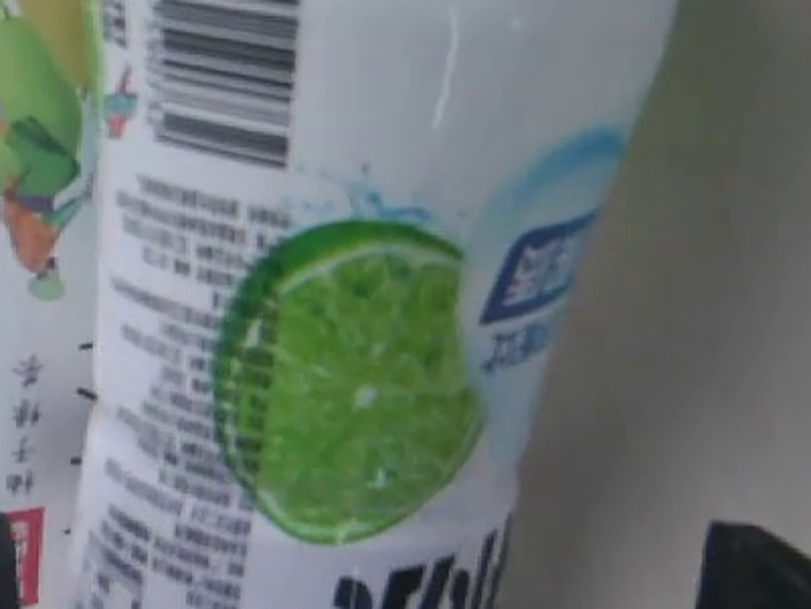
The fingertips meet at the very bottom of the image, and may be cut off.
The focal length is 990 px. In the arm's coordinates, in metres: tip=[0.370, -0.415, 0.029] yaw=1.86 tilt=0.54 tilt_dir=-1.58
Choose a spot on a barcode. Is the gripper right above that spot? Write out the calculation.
Barcode: at (219, 27)
Spot straight below the gripper: (372, 590)
Offset right in the image ≈ -0.007 m
Offset up in the image ≈ 0.064 m
Image right, in the arm's axes = (cos(yaw), sin(yaw)) = (cos(1.86), sin(1.86)) = (-0.285, 0.958)
Image up, in the arm's axes = (-sin(yaw), cos(yaw)) = (-0.958, -0.285)
Move = offset right × image right + offset up × image up = -0.007 × (-0.285, 0.958) + 0.064 × (-0.958, -0.285) = (-0.059, -0.025) m
Target = tip + move = (0.370, -0.415) + (-0.059, -0.025) = (0.311, -0.440) m
Length of the move = √((-0.059)² + (-0.025)²) = 0.064 m
Lined up (within 0.02 m)? 0.064 ≥ 0.02, so no
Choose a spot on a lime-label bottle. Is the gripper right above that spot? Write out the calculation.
Lime-label bottle: at (365, 389)
Spot straight below the gripper: (372, 590)
Offset right in the image ≈ 0.004 m
Offset up in the image ≈ 0.028 m
Image right, in the arm's axes = (cos(yaw), sin(yaw)) = (cos(1.86), sin(1.86)) = (-0.285, 0.958)
Image up, in the arm's axes = (-sin(yaw), cos(yaw)) = (-0.958, -0.285)
Move = offset right × image right + offset up × image up = 0.004 × (-0.285, 0.958) + 0.028 × (-0.958, -0.285) = (-0.028, -0.004) m
Target = tip + move = (0.370, -0.415) + (-0.028, -0.004) = (0.342, -0.419) m
Length of the move = √((-0.028)² + (-0.004)²) = 0.028 m
Lined up (within 0.02 m)? 0.028 ≥ 0.02, so no
